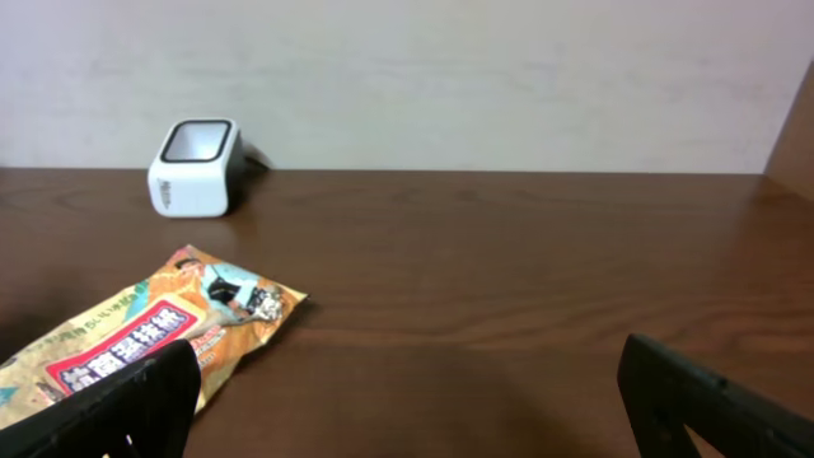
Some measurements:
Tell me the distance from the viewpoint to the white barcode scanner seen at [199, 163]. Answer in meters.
Around 0.459m.

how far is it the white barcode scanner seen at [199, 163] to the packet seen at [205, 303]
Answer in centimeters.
About 22.0cm apart.

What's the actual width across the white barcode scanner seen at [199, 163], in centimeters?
That'd be about 13.6cm.

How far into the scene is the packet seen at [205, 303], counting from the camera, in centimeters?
Estimated at 30.1cm.

